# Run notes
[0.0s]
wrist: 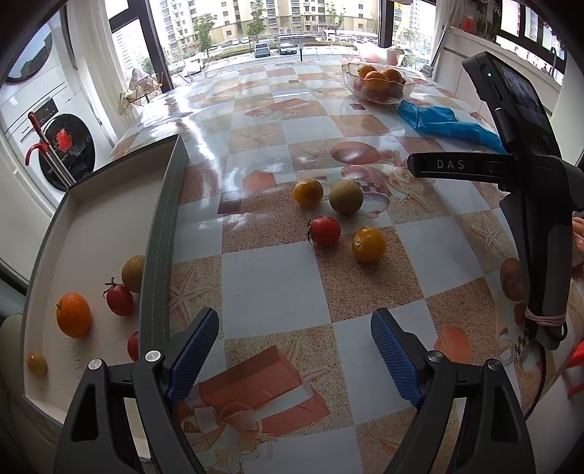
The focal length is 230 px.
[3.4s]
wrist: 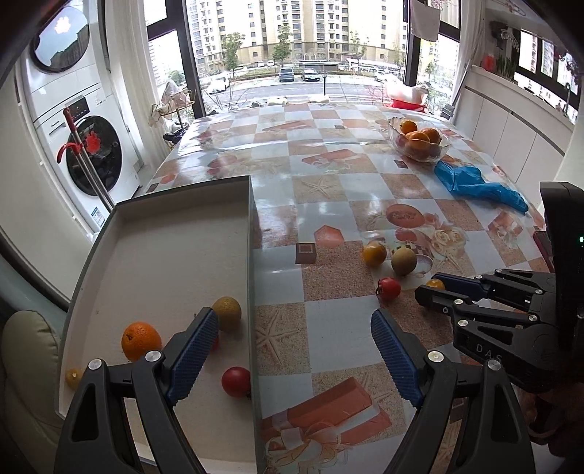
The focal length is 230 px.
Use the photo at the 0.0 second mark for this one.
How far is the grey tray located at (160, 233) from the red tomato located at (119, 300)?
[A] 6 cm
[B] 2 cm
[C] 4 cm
[A]
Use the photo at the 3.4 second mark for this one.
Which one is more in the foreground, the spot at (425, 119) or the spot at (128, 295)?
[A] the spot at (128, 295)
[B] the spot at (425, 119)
[A]
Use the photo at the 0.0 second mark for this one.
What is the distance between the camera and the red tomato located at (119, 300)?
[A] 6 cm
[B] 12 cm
[B]
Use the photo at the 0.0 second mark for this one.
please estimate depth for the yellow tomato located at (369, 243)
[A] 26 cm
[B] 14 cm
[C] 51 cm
[B]
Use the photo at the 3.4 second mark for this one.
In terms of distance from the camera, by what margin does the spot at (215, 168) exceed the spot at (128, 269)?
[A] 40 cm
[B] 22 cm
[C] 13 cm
[C]
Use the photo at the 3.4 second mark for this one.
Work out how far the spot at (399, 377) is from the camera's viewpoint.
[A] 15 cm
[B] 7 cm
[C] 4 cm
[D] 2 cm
[B]
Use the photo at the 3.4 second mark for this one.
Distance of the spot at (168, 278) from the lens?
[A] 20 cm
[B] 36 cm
[A]
